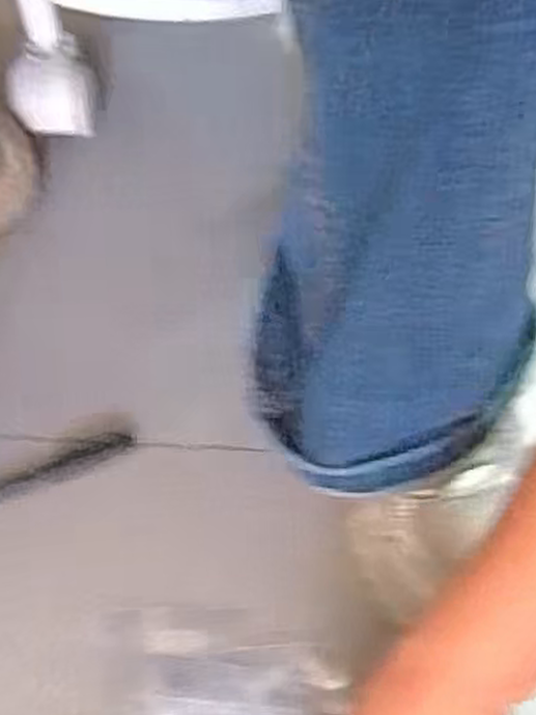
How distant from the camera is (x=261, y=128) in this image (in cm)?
55.6

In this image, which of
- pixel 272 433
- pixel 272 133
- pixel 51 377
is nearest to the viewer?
pixel 272 433

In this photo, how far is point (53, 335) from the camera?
50.5cm

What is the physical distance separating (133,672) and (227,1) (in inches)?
14.26

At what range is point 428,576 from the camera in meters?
0.36

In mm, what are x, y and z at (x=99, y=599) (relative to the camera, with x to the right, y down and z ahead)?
(-85, 122, 403)

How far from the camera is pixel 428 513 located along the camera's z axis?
353 millimetres

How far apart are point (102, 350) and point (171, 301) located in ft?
0.17

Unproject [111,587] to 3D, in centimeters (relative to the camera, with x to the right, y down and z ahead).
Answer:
(-8.0, 11.7, 40.7)

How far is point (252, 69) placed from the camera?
22.49 inches

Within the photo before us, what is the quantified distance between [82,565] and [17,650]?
0.167ft

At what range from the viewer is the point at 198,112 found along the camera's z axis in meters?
0.56

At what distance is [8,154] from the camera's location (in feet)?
1.64

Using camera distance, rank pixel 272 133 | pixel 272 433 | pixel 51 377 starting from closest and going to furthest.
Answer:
pixel 272 433, pixel 51 377, pixel 272 133

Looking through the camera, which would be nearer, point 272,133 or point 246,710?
point 246,710

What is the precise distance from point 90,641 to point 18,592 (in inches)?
1.84

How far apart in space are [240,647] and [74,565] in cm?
9.7

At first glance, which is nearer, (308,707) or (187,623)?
(308,707)

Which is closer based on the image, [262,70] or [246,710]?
[246,710]

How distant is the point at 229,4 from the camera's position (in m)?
0.48

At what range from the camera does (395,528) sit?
1.181ft

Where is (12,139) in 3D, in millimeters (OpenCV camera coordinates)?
(-149, -126, 505)

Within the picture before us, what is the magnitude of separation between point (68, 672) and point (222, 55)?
1.330 ft
